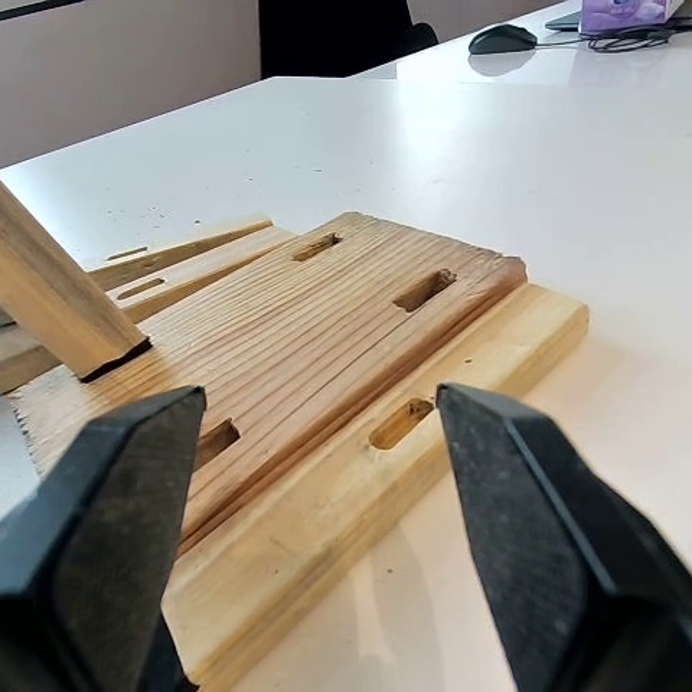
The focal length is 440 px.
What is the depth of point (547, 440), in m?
0.069
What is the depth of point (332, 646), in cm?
12.9
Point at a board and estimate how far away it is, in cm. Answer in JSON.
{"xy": [260, 573], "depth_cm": 12.3}
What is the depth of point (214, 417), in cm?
16.5
